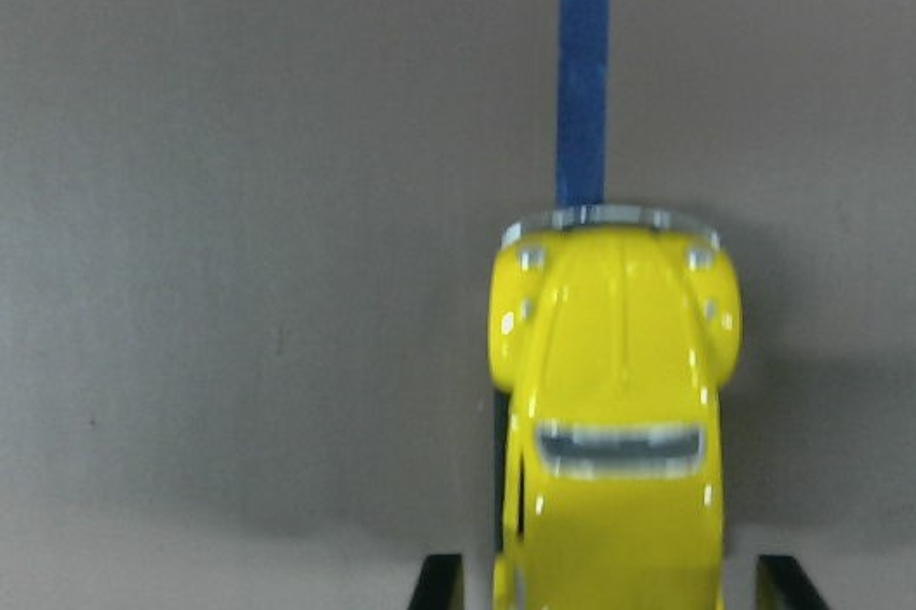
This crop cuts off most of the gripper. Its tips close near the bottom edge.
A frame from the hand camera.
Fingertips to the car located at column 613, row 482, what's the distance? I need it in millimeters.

36 millimeters

